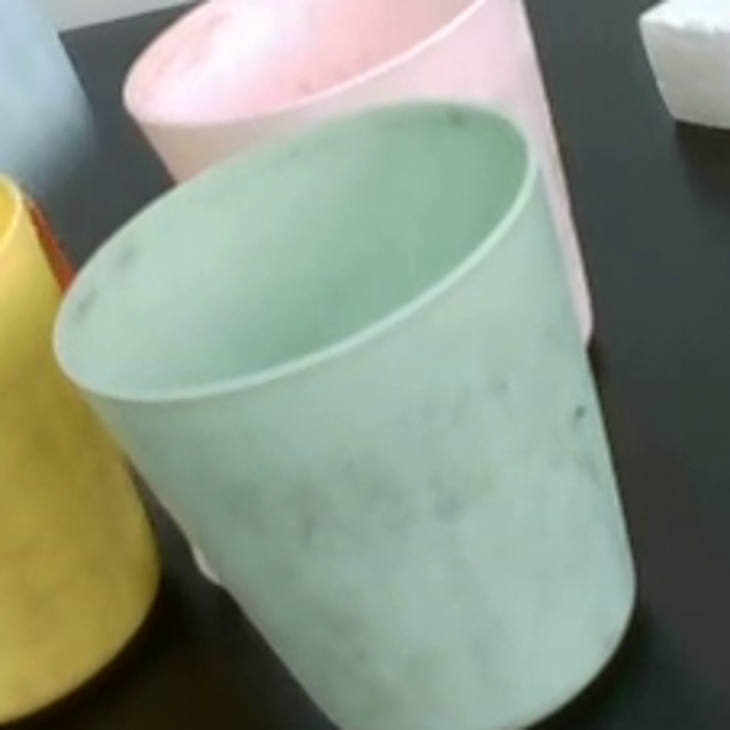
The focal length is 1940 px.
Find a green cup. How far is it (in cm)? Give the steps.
Pixel: (316, 310)
Edges: (228, 161), (600, 670)
Apparent size = sqrt((600 - 228)^2 + (670 - 161)^2) = 630 px
True size ≈ 10.0 cm
Depth = focal length * true size / apparent size = 1940 * 10.0 / 630 = 30.8 cm
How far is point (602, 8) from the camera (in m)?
0.489
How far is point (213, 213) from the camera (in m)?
0.312
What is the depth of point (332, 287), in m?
0.316
